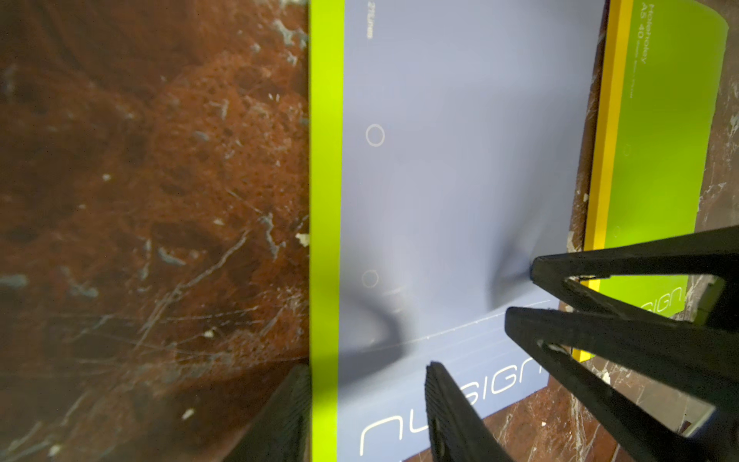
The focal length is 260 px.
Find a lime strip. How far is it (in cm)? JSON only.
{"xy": [325, 200], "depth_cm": 8.7}
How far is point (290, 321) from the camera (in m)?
0.092
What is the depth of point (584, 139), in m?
0.150
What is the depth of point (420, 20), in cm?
9.1
